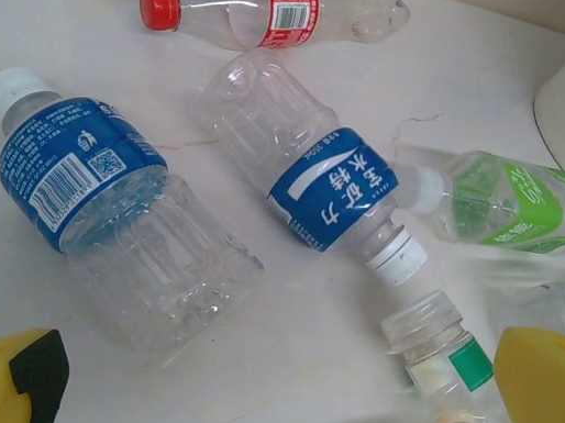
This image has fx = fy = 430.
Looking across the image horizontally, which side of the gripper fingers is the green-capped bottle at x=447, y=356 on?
right

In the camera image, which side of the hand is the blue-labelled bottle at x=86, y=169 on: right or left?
left

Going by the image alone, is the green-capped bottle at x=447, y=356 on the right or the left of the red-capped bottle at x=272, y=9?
right

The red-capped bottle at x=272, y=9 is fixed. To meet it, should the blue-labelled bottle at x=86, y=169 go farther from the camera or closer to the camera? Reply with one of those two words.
farther

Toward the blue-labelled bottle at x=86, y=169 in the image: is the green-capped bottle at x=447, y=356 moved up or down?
up

